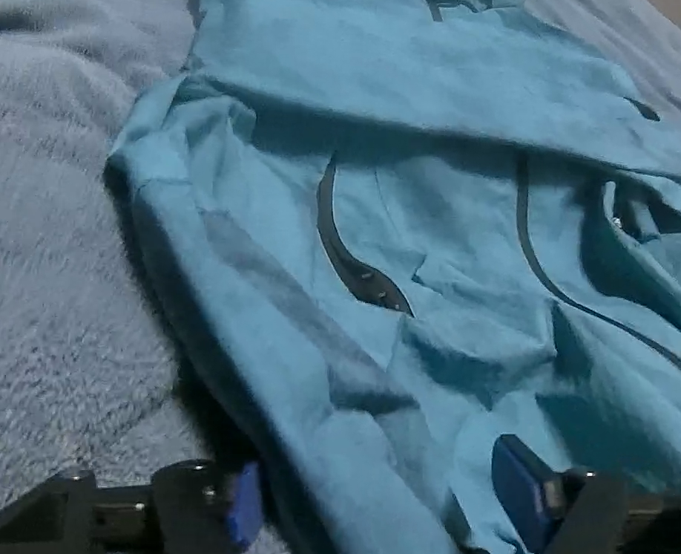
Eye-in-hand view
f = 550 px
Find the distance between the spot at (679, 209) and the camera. Somewhere near 48.6 cm.
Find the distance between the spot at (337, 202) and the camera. Somewhere near 37.5 cm.
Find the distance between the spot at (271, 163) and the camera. Somewhere near 36.4 cm.
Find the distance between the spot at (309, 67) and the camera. Somewhere near 36.9 cm.
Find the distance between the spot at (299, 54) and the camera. Somewhere near 37.2 cm.
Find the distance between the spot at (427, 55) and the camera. Somewhere near 51.9 cm.
